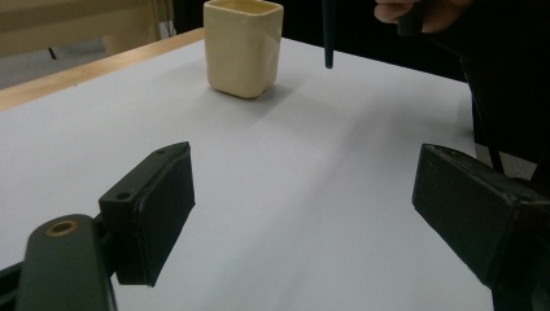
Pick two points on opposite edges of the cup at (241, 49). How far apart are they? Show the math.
Actual size: about 9.6 cm
Endpoints: (205, 49), (279, 49)
Apparent size = 279 - 205 = 74 px
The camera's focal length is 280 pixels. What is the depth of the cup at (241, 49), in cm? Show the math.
Depth = focal length * actual size / apparent size = 280 * 9.6 / 74 = 36.3 cm
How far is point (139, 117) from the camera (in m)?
0.334
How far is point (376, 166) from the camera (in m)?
0.303
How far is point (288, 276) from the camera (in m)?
0.200
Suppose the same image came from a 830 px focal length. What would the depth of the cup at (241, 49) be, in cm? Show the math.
Depth = focal length * actual size / apparent size = 830 * 9.6 / 74 = 107.7 cm
